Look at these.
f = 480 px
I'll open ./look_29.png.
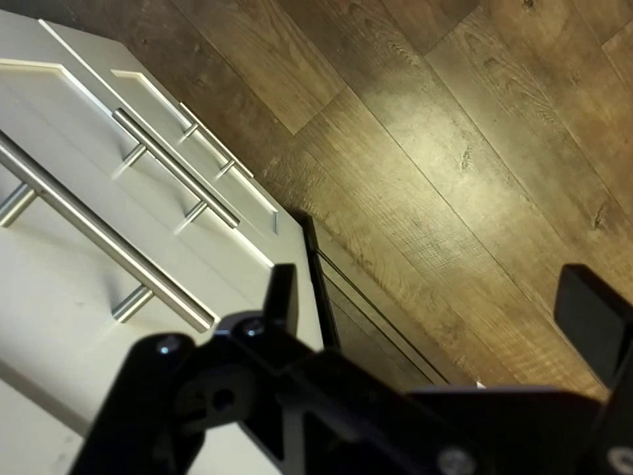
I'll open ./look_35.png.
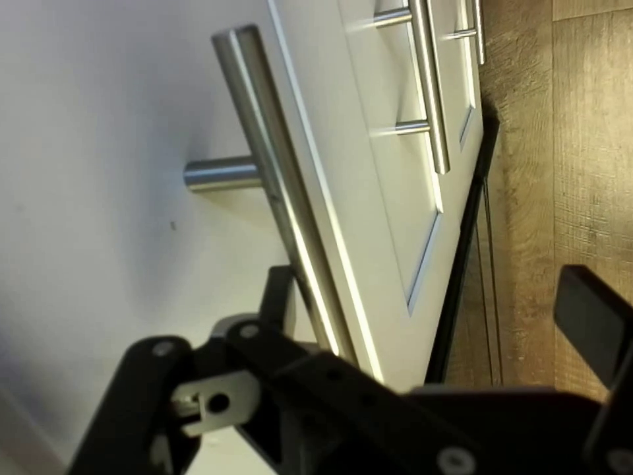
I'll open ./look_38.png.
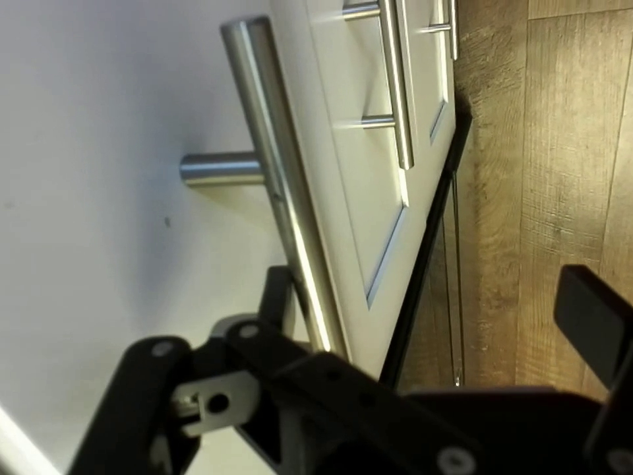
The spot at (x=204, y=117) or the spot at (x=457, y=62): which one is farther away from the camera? My answer is the spot at (x=457, y=62).
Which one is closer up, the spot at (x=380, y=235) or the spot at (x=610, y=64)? The spot at (x=380, y=235) sits closer.
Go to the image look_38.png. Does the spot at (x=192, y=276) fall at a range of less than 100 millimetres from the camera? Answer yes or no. No.
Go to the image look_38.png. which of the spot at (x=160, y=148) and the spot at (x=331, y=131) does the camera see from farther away The spot at (x=331, y=131), by depth.
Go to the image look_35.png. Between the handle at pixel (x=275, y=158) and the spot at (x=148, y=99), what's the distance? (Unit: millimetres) It comes to 39 millimetres.
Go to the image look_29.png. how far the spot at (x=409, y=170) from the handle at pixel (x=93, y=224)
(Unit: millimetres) Approximately 882 millimetres.
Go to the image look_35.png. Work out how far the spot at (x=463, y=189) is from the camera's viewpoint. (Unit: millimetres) It's about 596 millimetres away.
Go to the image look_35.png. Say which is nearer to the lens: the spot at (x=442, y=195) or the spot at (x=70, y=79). The spot at (x=70, y=79) is nearer the lens.
